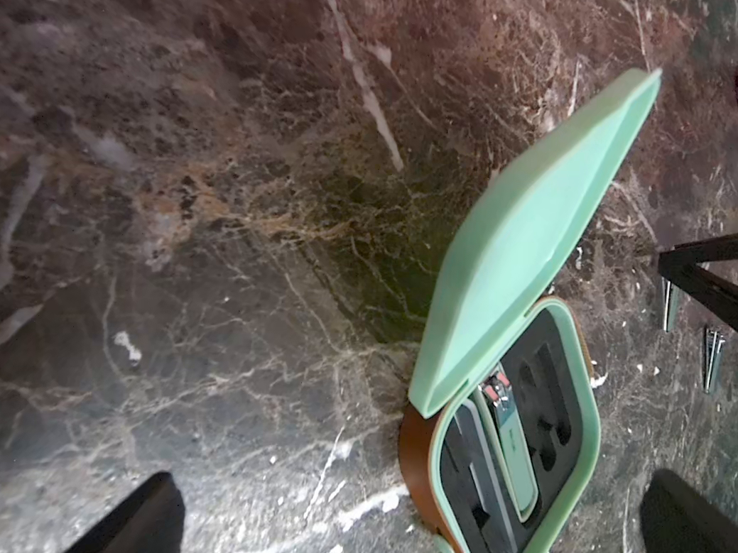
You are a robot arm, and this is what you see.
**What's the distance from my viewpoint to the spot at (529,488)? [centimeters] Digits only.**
23

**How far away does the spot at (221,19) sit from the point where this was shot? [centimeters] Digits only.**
14

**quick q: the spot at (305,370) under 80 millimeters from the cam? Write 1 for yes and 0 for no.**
0

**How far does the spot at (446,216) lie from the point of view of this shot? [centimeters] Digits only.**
20

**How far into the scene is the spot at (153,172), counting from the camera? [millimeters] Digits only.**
137

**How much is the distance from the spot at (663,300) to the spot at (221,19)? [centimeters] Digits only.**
34

